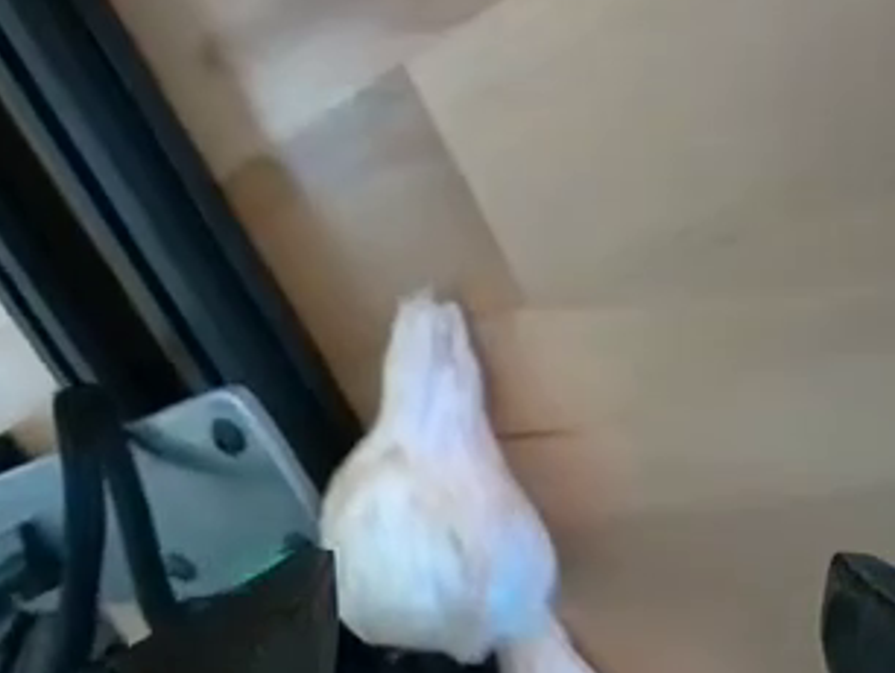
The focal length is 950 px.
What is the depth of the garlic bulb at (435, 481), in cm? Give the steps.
True size ≈ 3.9 cm
Edges: (322, 526), (502, 456)
Apparent size = √((502 − 322)² + (526 − 456)²) = 193 px
Distance = focal length × true size ÷ apparent size = 950 × 3.9 ÷ 193 = 19.2 cm
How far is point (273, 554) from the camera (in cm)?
22.1
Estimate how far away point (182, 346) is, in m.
0.20
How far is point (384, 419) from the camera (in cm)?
18.8
